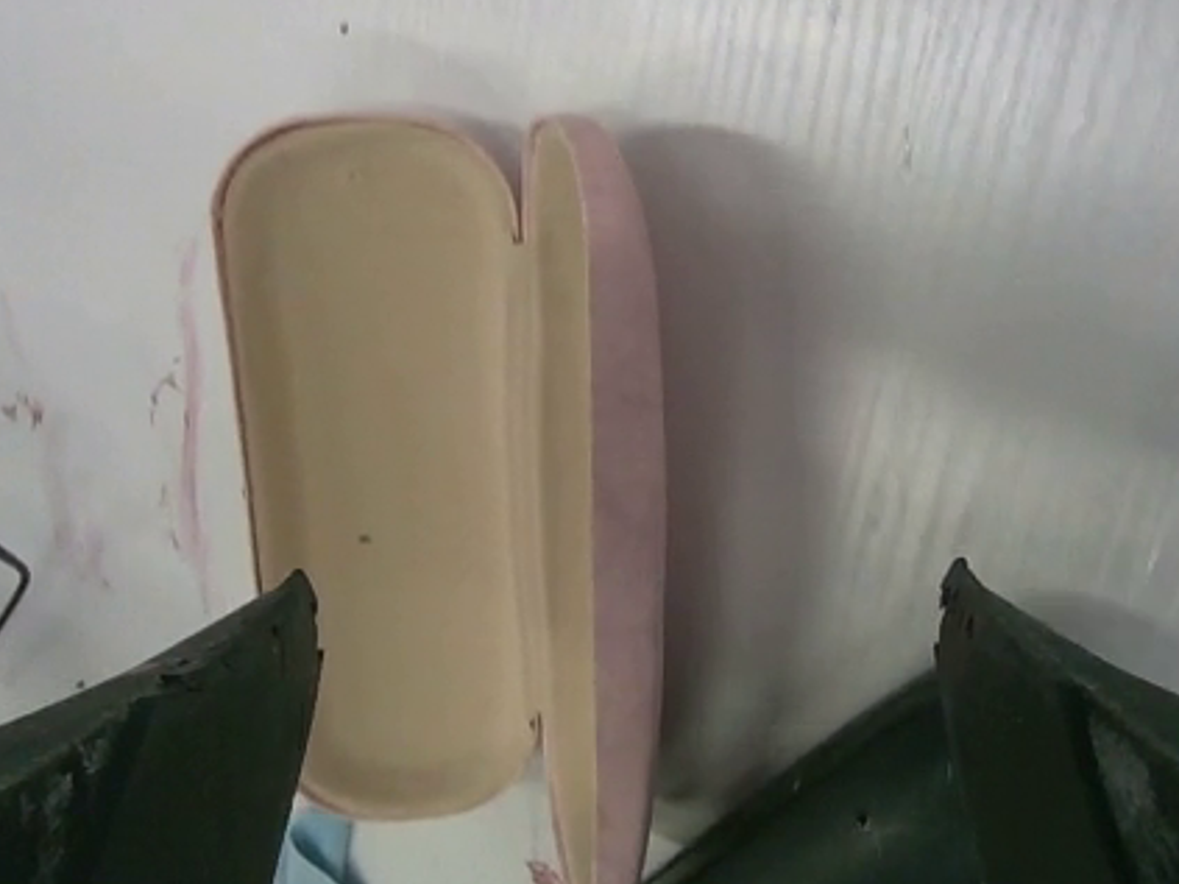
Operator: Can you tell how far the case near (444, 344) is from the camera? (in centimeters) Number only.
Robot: 23.7
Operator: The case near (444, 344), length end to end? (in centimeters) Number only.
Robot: 15.5
